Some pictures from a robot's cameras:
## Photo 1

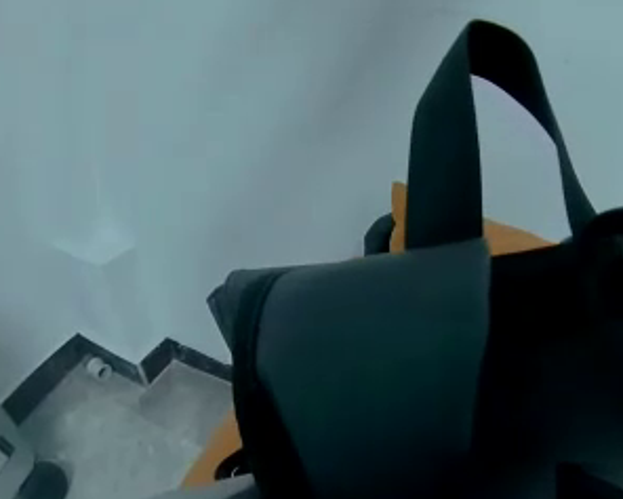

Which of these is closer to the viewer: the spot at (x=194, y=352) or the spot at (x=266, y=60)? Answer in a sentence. The spot at (x=266, y=60) is nearer the lens.
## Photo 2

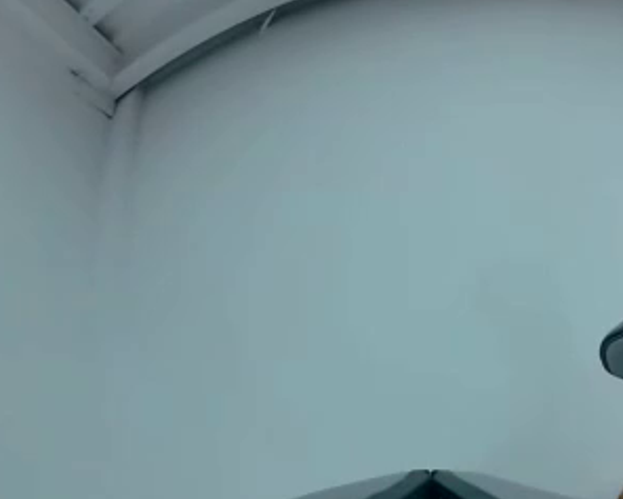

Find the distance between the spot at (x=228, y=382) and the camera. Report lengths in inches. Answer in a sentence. It's roughly 38.1 in from the lens.
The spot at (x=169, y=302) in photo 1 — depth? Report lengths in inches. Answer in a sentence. I'd estimate 36.2 in.
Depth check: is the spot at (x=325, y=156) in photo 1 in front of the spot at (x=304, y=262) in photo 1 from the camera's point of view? yes
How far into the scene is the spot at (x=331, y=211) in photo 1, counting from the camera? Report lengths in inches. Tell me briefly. 23.4 in, roughly.
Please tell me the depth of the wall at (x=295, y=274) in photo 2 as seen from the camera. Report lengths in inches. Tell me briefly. Approximately 38.7 in.
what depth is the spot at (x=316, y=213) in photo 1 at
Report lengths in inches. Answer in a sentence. It's 24.0 in away.
